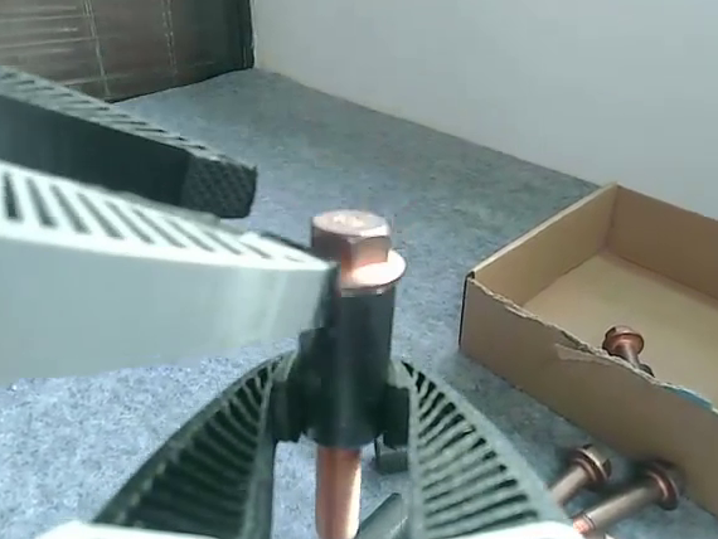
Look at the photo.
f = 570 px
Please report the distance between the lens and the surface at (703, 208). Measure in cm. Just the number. 42.7
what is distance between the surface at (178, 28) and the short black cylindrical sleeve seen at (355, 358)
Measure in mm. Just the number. 729
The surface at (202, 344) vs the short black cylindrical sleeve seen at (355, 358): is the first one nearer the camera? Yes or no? Yes
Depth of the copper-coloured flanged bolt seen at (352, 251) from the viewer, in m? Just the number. 0.098
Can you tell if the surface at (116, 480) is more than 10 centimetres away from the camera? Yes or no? Yes
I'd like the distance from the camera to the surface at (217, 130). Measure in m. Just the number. 0.589
